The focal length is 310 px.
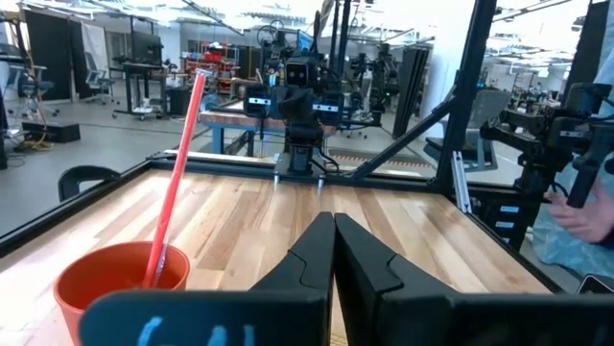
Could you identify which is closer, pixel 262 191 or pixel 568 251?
pixel 262 191

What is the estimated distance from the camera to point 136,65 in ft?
15.712

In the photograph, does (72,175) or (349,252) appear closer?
(349,252)

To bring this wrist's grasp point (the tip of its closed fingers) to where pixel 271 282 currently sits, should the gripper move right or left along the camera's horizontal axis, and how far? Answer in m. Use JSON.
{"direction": "left", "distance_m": 0.017}

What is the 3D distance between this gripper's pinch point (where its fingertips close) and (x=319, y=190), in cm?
63.5

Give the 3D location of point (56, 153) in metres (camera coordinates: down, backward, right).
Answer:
(-0.267, -3.548, -2.922)

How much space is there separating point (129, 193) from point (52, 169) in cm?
335.4

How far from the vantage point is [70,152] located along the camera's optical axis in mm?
3617

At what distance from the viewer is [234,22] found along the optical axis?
463.8 centimetres

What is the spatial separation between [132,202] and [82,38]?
543.6 cm

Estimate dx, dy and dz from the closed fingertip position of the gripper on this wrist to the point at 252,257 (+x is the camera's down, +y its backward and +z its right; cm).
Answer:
(9.7, -34.0, -9.2)

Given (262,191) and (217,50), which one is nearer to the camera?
(262,191)

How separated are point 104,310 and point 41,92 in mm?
5683

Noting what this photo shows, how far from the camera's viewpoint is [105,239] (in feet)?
1.484

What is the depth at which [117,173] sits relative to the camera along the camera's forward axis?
0.637 metres

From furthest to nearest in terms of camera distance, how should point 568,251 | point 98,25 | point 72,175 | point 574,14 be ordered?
point 98,25, point 574,14, point 568,251, point 72,175

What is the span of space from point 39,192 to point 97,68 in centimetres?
295.7

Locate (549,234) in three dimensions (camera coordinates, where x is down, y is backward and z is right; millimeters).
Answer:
(509, -2722, 2125)

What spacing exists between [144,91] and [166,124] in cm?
63.4

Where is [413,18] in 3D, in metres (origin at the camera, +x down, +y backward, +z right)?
(-2.267, -4.442, 1.507)

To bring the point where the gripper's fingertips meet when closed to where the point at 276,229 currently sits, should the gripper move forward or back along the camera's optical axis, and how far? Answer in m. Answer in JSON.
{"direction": "forward", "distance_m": 0.427}

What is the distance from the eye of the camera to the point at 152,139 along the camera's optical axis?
433.3cm

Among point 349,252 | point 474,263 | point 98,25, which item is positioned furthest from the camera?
point 98,25

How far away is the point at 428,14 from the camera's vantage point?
4.405m

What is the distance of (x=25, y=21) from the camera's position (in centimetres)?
392.7

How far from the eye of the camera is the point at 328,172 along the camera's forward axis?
810 millimetres

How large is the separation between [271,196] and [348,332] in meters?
0.603
